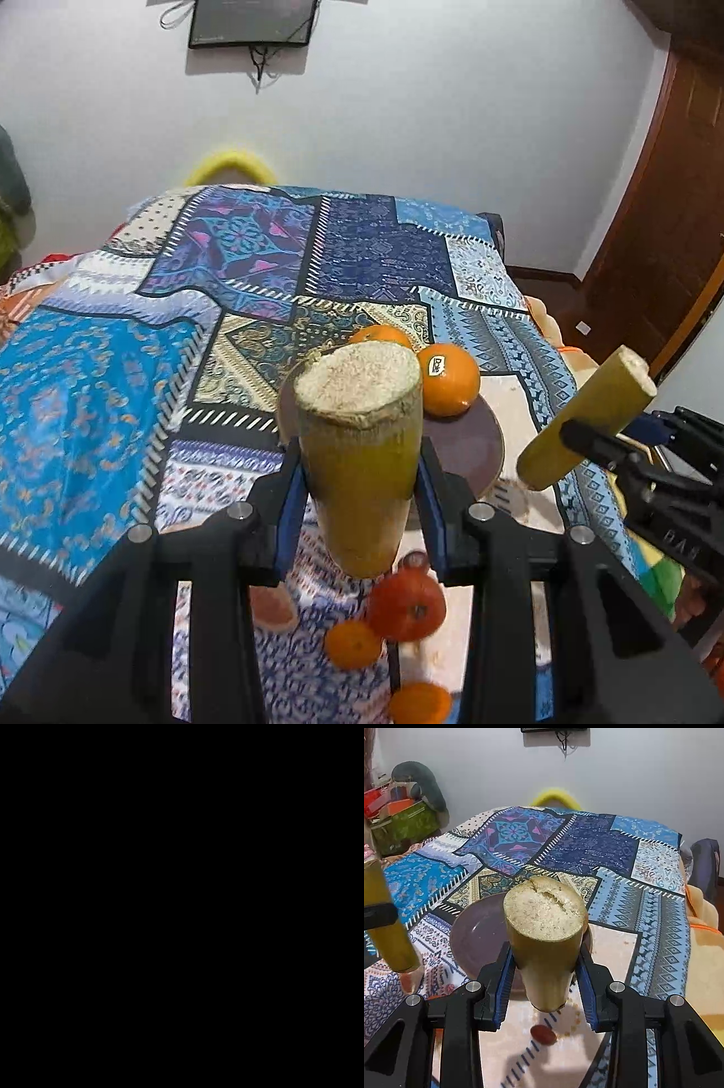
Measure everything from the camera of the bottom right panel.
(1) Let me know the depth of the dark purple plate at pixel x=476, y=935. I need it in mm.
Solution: 280
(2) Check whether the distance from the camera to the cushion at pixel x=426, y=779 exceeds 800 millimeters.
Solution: Yep
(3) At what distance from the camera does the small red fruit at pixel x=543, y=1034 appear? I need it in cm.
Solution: 18.4
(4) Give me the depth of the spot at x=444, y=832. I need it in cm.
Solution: 153.8
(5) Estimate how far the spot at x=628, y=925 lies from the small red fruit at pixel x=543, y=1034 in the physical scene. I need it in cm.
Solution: 19.9
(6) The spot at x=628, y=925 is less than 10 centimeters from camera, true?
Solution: Nope
